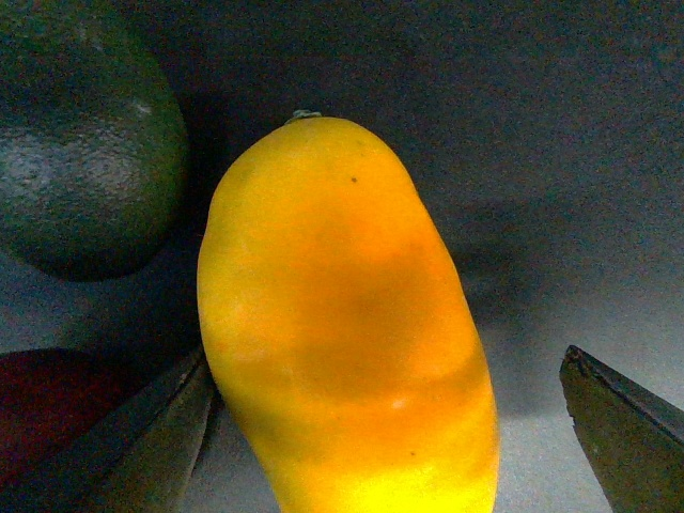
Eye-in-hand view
Aligning the fingers with the dark green fruit at (80, 138), as seen in the wrist camera, takes a vertical move of 4.8 centimetres up.
In this camera frame, the fingers aim at the mango at (343, 321) once they move up.
The side-to-side move that centers the gripper on the dark green fruit at (80, 138) is 6.3 centimetres left.
Distance from the fingertips to the red apple at (43, 407): 7.1 centimetres.
The axial distance from the jaws to the dark green fruit at (80, 138) is 1.3 centimetres.
